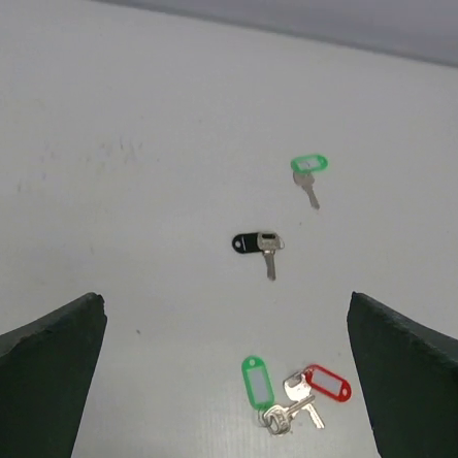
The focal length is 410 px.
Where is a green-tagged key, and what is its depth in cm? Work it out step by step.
Position in the image: (255, 373)
Edges: (251, 356), (264, 409)
Size in pixels = sqrt((264 - 251)^2 + (409 - 356)^2) = 55 px
Physical size ≈ 4.7 cm
Distance = focal length * physical size / size in pixels = 410 * 4.7 / 55 = 35.0 cm
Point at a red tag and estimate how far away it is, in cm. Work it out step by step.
Position in the image: (322, 379)
Edges: (304, 370), (350, 395)
Size in pixels = sqrt((350 - 304)^2 + (395 - 370)^2) = 52 px
Physical size ≈ 4.9 cm
Distance = focal length * physical size / size in pixels = 410 * 4.9 / 52 = 38.6 cm
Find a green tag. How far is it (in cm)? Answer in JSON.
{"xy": [305, 164], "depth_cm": 48.2}
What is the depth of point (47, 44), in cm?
47.1
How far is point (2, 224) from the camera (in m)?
0.37
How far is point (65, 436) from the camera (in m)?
0.11
